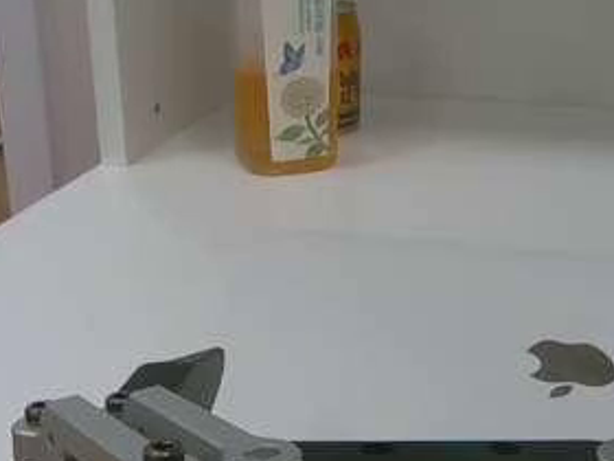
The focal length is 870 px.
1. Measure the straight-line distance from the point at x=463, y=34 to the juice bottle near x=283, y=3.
9.9 inches.
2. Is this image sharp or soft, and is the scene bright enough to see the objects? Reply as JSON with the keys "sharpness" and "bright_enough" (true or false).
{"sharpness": "soft", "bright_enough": true}
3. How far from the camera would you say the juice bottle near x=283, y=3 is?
19.6 inches.
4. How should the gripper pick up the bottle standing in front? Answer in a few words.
Grip its sides, keep it upright
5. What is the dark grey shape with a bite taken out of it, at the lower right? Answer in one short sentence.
It is an Apple logo.
